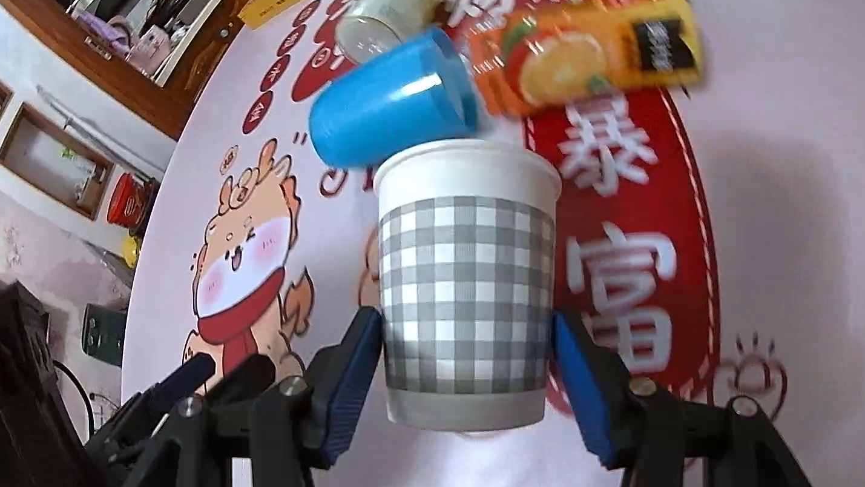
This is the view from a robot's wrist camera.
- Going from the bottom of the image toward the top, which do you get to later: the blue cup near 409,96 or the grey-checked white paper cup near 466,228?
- the blue cup
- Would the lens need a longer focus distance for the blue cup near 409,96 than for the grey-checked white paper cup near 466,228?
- yes
